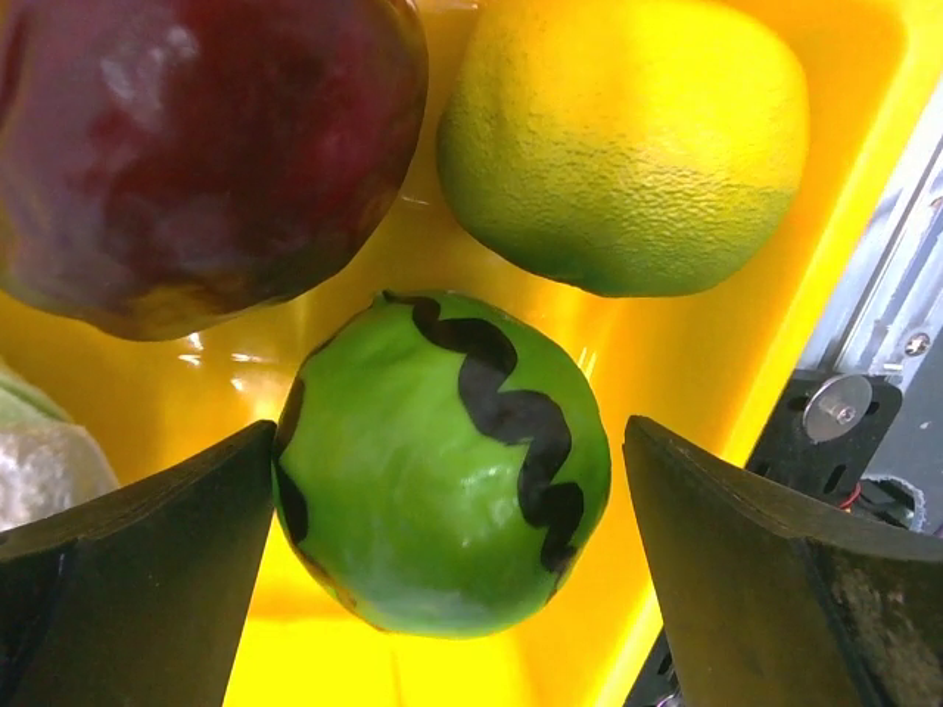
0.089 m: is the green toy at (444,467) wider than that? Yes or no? No
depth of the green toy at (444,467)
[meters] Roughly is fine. 0.10 m
